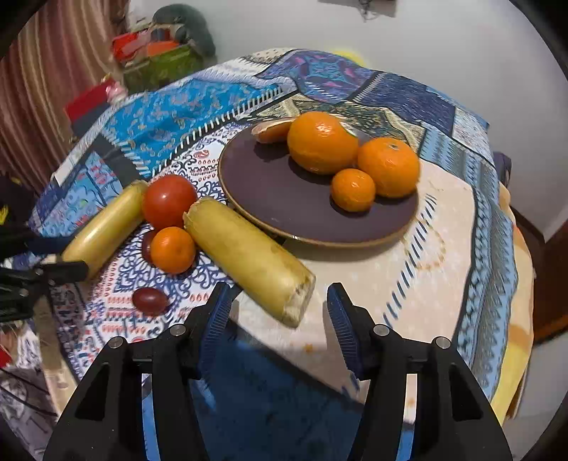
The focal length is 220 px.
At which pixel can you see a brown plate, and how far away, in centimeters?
(277, 192), 19.1 centimeters

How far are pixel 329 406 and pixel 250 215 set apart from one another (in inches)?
5.46

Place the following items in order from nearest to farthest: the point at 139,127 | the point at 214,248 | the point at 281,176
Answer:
the point at 214,248 → the point at 281,176 → the point at 139,127

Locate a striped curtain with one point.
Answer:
(43,96)

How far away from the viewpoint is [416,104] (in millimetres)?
318

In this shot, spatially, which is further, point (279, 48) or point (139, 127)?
point (279, 48)

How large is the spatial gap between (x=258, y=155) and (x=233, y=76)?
315 millimetres

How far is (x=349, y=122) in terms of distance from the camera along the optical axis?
290mm

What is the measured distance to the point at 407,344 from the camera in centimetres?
6.8

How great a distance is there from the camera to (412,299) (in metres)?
0.142

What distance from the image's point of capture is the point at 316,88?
356mm

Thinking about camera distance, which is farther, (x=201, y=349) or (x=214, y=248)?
(x=214, y=248)

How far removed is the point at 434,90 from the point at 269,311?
1.927 ft

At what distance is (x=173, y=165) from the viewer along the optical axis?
0.214m

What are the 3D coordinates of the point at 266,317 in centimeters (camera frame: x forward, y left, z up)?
(13.5, 0.7, -5.3)

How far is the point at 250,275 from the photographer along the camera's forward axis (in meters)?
0.127

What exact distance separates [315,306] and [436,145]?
334 millimetres

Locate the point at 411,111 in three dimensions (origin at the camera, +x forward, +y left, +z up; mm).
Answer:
(310, -253, 233)

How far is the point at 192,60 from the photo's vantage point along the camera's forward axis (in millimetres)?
1074
